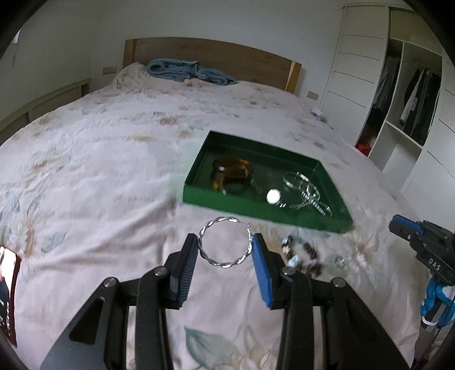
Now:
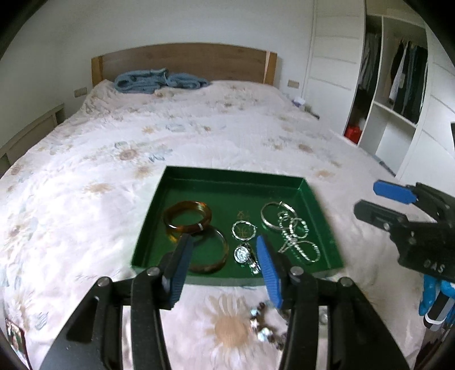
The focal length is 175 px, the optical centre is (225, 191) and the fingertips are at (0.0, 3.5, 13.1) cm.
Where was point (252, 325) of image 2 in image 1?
[284, 251]
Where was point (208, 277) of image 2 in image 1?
[246, 209]
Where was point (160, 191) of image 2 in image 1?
[204, 147]
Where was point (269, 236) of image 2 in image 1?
[290, 195]
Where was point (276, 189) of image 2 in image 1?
[296, 165]
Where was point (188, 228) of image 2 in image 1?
[234, 172]
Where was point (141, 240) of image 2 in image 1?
[191, 174]
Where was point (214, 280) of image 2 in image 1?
[251, 212]
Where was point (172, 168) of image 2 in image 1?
[215, 133]
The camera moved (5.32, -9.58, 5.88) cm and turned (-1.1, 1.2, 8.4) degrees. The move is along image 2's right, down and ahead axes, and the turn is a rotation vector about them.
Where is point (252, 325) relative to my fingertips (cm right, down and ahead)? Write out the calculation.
Match in image 1: (284, 251)
Lens distortion: too large to triangulate
Depth by eye: about 16.2 cm
Right of the camera: about 3.3 cm
Down from the camera: about 15.9 cm
From the fingertips = (right, down, depth) - fingertips = (3.3, 15.9, 16.2) - (0.0, 3.5, 13.1) = (3.3, 12.4, 3.1) cm
Would closing now pinch that exact spot? no
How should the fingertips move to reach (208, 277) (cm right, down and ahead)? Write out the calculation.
Match in image 1: (246, 209)
Lens distortion: too large to triangulate
Depth by eye: about 18.3 cm
Right of the camera: about -2.0 cm
Down from the camera: about 9.9 cm
From the fingertips = (right, down, depth) - fingertips = (-2.0, 9.9, 18.3) - (0.0, 3.5, 13.1) = (-2.0, 6.4, 5.2) cm
Would closing now pinch that exact spot? no
